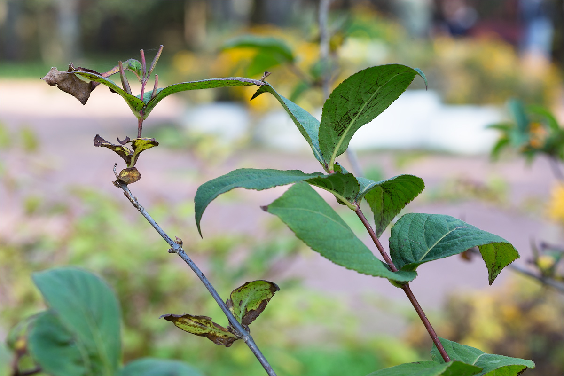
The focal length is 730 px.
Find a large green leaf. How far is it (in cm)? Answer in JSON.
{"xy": [328, 232], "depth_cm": 42.2}
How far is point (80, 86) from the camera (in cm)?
46.4
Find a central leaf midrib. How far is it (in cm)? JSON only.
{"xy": [355, 119], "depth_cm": 46.4}
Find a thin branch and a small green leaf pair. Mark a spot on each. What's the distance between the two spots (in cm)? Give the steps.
Thin branch: pixel (404, 287), depth ≈ 44.8 cm
Small green leaf pair: pixel (237, 306), depth ≈ 49.0 cm
Difference across the image ≈ 10.6 cm
Depth difference = 49.0 - 44.8 = 4.2 cm
Straight-line distance = sqrt(difference across the image^2 + depth difference^2) = sqrt(10.6^2 + 4.2^2) = 11.4 cm
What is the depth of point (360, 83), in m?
0.452
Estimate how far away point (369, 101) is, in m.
0.460
